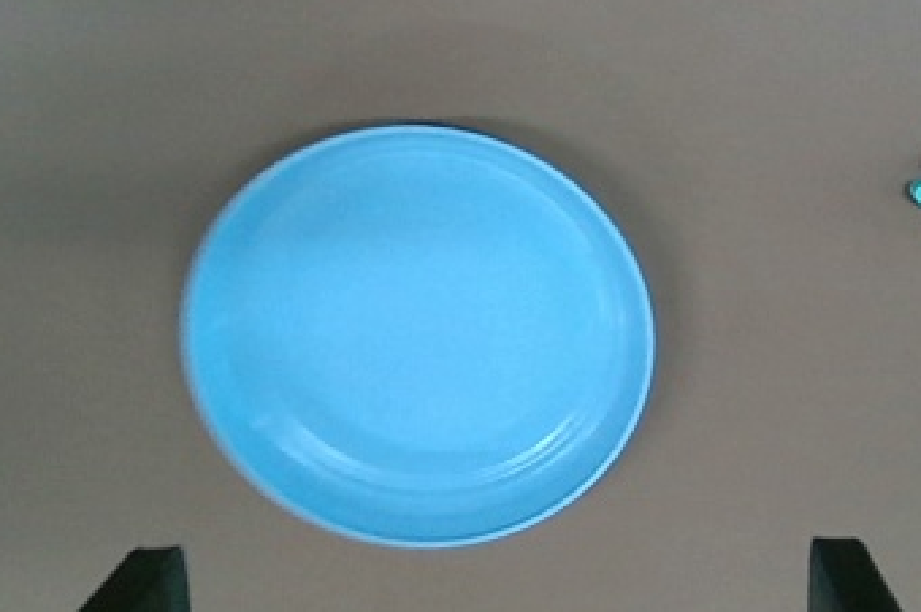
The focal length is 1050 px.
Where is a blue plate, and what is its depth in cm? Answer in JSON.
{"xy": [421, 315], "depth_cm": 46.0}
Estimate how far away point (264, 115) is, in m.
0.437
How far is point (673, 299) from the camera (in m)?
0.467
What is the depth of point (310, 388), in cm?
46.8
